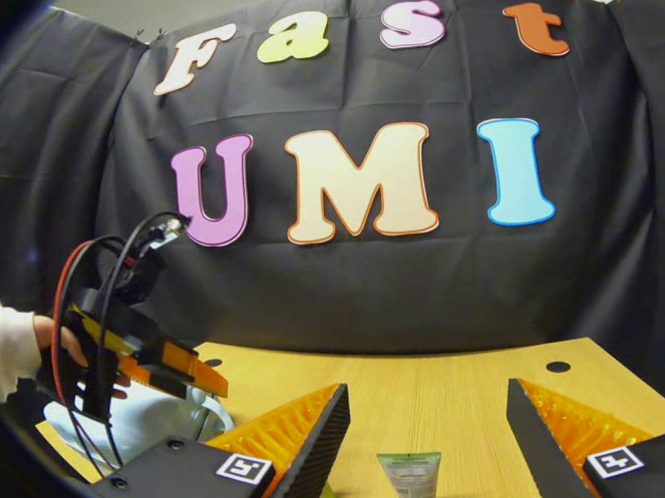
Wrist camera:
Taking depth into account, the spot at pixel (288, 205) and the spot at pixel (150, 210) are 51.5 cm apart.
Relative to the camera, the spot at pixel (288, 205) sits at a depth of 81.0 cm.
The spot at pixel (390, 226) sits 75.5 cm from the camera.
